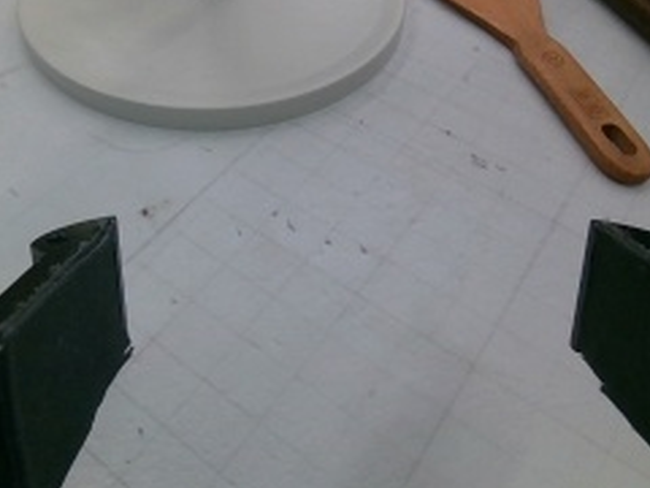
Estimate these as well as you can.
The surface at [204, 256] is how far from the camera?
23cm
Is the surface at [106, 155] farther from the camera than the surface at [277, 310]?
yes
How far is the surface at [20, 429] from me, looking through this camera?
7cm
